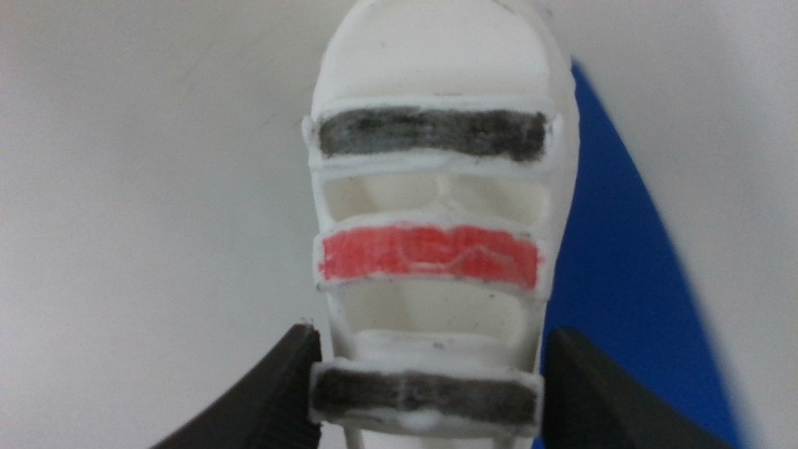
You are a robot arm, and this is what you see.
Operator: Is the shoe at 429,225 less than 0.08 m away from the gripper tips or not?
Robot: Yep
